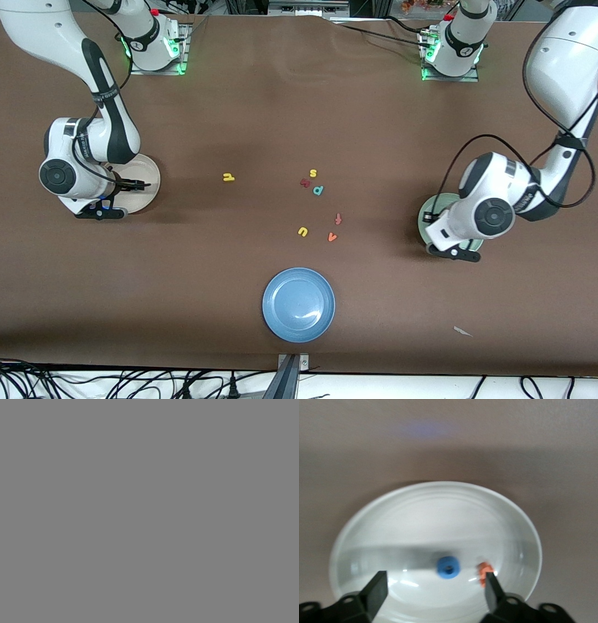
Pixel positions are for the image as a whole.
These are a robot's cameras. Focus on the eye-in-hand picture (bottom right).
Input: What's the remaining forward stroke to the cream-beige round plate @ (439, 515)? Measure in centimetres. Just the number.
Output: 1.3
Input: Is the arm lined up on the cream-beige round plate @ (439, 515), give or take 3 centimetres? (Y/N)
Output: N
